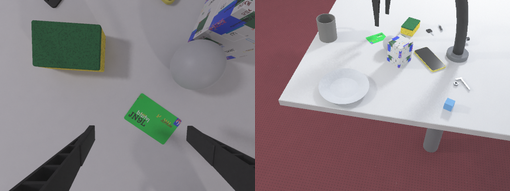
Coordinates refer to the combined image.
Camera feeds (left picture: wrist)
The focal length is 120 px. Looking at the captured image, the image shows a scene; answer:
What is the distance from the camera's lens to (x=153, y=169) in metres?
0.22

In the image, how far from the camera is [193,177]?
0.23 metres

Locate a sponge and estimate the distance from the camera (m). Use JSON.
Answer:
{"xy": [68, 46], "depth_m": 0.161}

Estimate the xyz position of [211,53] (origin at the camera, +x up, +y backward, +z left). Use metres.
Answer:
(0.046, -0.136, -0.093)

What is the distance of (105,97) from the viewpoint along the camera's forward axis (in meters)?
0.21

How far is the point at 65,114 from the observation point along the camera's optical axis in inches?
8.30

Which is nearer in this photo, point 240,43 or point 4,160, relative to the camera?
point 240,43

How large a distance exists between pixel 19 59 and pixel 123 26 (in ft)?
0.58

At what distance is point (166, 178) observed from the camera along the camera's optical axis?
226 millimetres

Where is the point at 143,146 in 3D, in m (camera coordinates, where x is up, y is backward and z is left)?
(-0.090, -0.218, -0.028)

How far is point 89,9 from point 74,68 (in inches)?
3.99

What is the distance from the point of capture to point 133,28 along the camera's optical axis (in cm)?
19.5

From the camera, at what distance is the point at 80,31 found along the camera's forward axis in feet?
0.52

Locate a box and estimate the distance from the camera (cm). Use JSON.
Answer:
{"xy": [227, 26], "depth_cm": 13.0}

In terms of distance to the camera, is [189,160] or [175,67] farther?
[189,160]

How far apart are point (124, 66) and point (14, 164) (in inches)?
10.31

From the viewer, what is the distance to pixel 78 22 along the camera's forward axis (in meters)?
0.19

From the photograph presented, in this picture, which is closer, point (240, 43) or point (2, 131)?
point (240, 43)

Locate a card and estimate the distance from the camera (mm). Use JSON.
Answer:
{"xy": [152, 119], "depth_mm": 212}

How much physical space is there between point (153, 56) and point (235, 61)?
0.438ft
